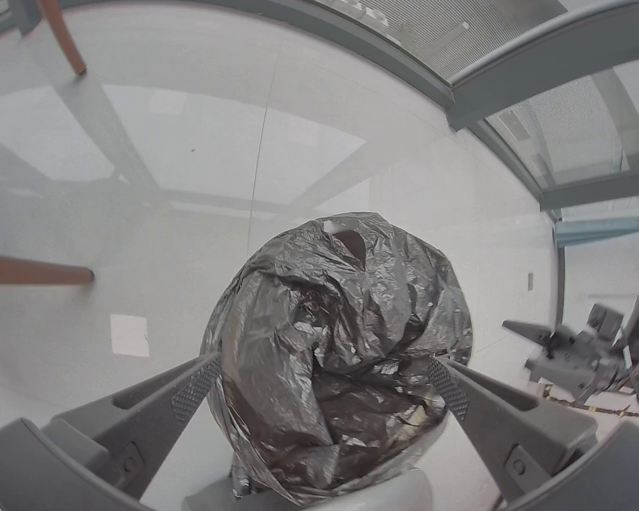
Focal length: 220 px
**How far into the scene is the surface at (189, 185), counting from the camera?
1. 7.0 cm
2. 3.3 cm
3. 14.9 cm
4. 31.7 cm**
4

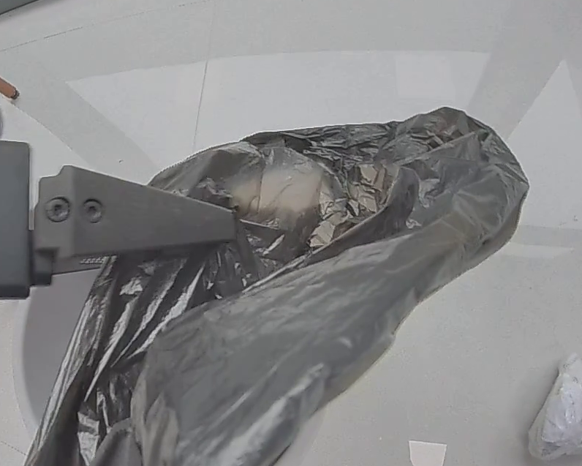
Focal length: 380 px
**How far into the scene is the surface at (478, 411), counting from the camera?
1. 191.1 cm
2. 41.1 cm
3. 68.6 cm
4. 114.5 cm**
2

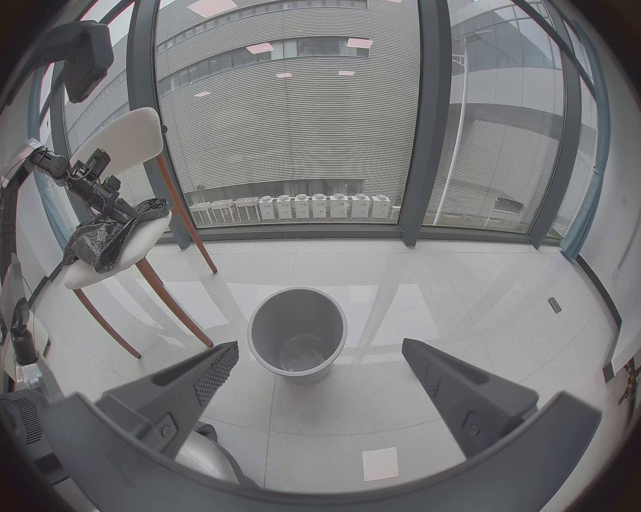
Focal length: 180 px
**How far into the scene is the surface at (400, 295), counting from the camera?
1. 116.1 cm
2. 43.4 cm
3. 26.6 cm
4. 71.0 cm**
4

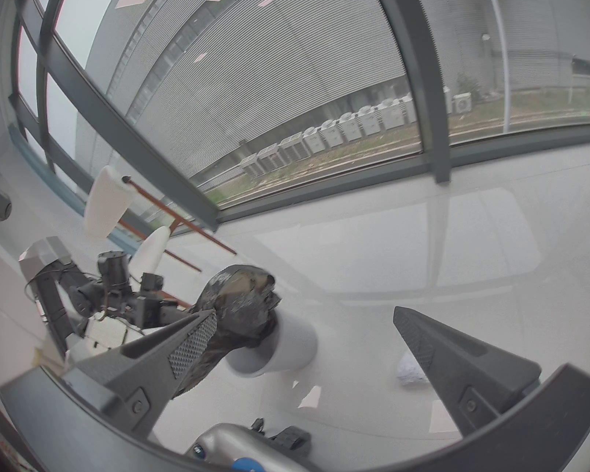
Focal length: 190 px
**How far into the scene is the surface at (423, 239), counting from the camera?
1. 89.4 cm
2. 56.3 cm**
2

